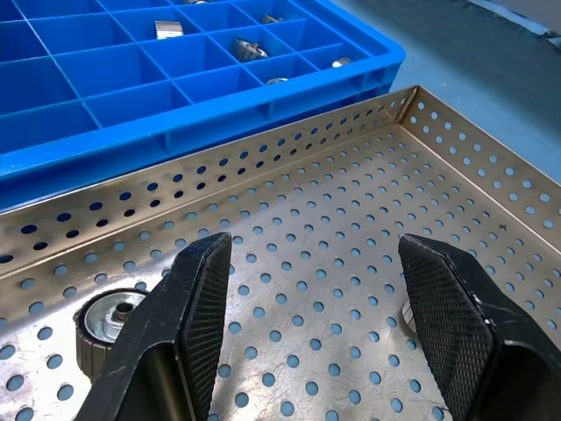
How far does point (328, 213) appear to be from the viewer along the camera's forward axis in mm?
231

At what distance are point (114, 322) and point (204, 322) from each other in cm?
8.0

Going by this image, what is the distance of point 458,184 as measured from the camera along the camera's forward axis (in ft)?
0.91

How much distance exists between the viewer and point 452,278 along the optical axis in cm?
7.3

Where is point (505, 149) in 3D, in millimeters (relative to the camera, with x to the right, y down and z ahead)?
(176, -50, 264)

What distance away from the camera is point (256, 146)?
0.22 metres

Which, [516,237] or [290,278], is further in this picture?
[516,237]

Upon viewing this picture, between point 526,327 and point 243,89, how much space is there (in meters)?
0.25

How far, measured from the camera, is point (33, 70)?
21.8 cm

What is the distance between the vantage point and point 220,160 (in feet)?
0.67

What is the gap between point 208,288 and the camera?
76 millimetres

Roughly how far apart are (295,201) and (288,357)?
0.330 ft

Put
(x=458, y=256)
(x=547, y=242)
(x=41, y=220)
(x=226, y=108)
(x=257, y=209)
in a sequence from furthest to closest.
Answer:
(x=547, y=242)
(x=257, y=209)
(x=226, y=108)
(x=41, y=220)
(x=458, y=256)

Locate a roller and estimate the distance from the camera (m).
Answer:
(110, 320), 0.134 m

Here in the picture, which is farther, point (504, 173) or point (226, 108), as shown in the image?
point (504, 173)

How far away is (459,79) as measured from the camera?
39.8 cm

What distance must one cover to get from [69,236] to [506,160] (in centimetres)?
30.1

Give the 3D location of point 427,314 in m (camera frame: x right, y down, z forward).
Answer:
(0.037, 0.025, 0.085)
